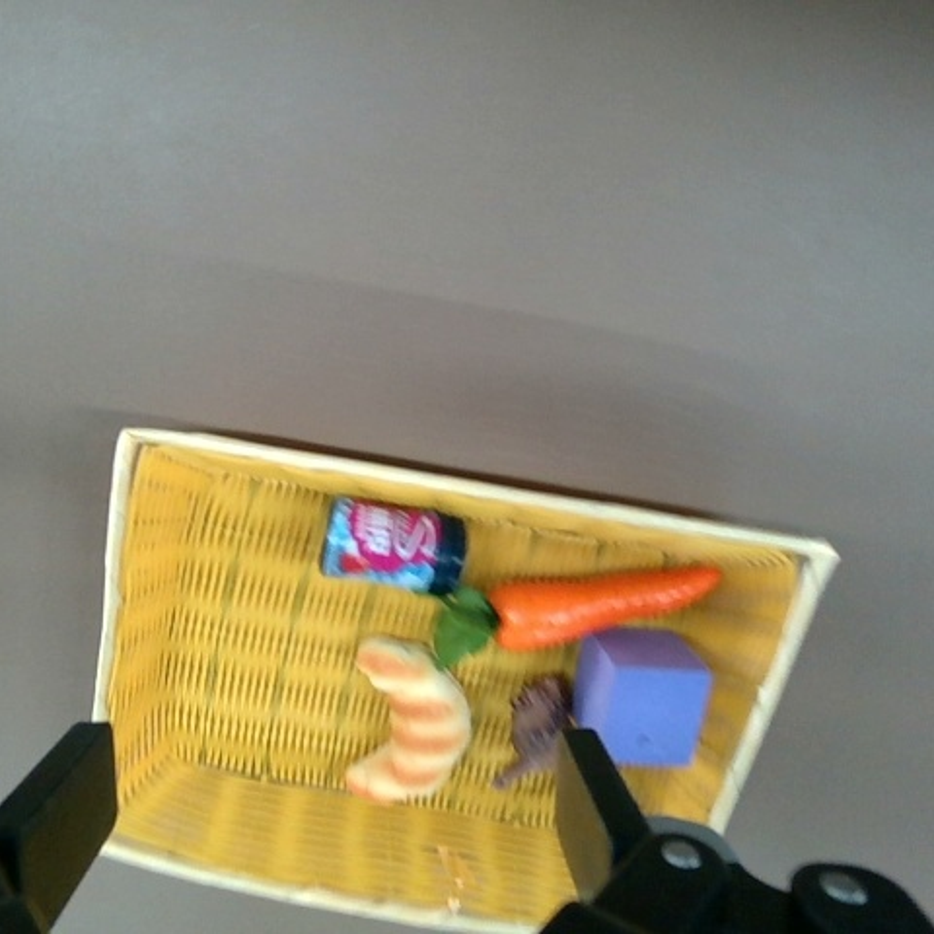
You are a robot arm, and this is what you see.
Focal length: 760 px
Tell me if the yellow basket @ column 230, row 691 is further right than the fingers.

No

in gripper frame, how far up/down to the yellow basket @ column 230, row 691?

5.0 in down

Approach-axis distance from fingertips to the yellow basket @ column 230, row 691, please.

12.8 in

